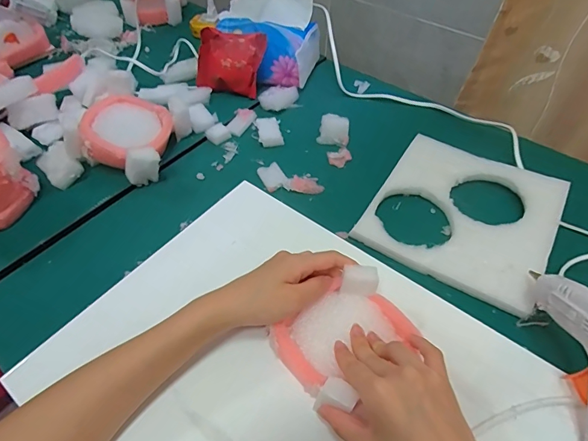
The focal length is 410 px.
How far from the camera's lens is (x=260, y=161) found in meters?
0.510

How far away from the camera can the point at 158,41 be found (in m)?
0.703

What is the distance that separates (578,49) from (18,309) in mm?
758

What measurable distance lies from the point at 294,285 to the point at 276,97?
331 millimetres

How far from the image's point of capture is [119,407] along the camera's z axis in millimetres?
287

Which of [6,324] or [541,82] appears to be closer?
[6,324]

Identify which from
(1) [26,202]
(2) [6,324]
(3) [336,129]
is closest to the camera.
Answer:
(2) [6,324]

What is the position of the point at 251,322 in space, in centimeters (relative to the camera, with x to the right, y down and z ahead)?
(-3.4, 8.2, 32.6)

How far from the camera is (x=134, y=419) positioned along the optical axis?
0.309m

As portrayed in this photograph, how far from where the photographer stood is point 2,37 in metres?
0.617

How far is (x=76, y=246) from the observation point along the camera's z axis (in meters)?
0.431

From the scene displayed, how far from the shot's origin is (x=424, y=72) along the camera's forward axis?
0.728 meters

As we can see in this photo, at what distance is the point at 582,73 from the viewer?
57.8 centimetres

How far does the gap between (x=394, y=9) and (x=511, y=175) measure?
0.378 m

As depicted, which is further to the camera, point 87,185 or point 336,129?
point 336,129

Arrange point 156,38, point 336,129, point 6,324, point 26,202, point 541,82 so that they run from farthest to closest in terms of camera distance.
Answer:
point 156,38
point 541,82
point 336,129
point 26,202
point 6,324

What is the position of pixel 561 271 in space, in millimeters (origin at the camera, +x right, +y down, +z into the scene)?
(255, 49, 399)

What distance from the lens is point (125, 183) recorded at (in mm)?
478

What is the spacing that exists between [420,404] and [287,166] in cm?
31.9

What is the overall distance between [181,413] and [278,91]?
433 millimetres

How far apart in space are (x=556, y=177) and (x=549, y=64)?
0.701 feet

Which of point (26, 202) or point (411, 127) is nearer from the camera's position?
point (26, 202)

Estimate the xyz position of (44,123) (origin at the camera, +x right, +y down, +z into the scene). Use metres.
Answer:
(-0.319, -0.125, 0.512)
